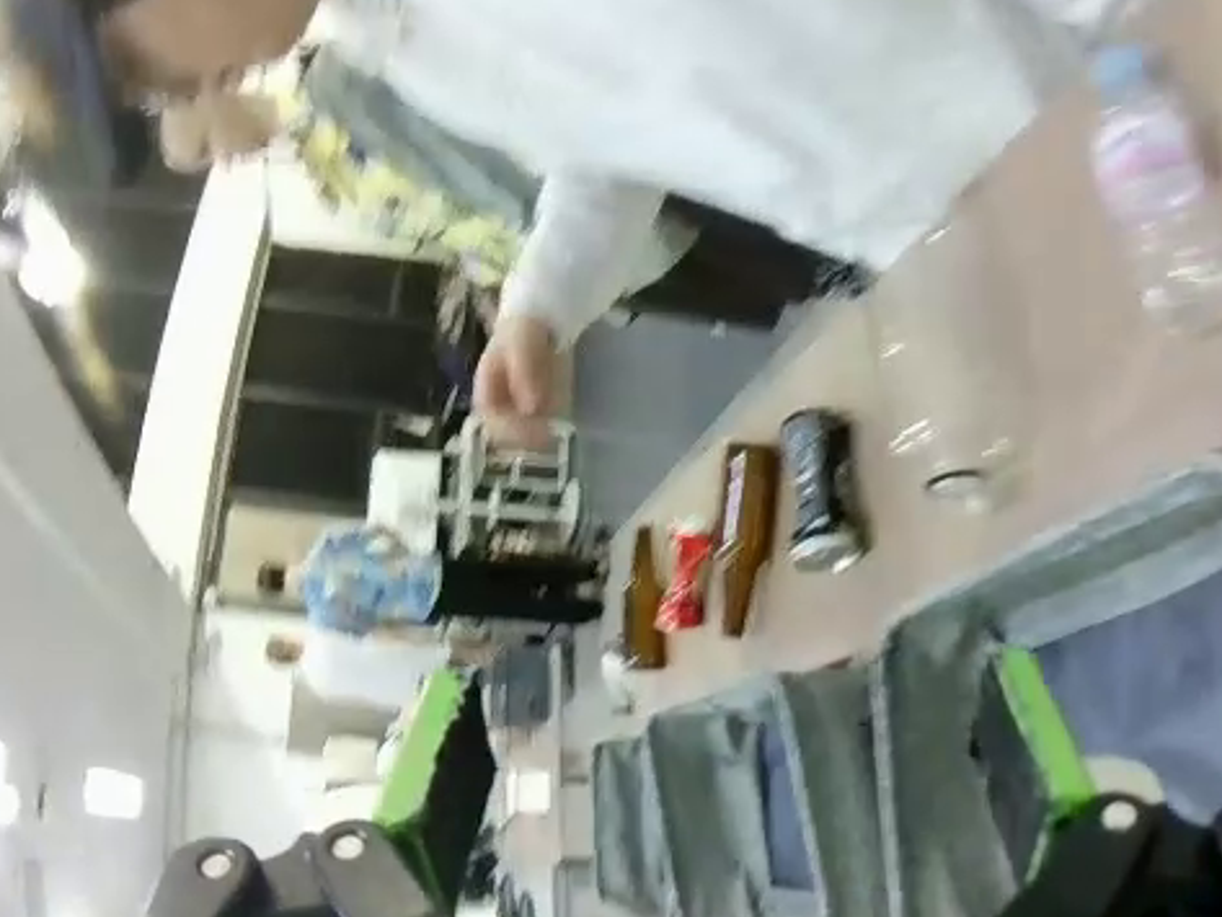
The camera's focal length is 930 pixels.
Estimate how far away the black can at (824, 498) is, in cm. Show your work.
Real size ≈ 13.4 cm
Edge pixels: (818, 408), (829, 570)
Size in the image = √((829 - 818)² + (570 - 408)²) = 162 px
Depth = focal length · real size / size in the image = 930 · 13.4 / 162 = 76.9 cm
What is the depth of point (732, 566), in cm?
90.2
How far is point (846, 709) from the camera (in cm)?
61.8
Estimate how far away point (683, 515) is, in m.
1.14
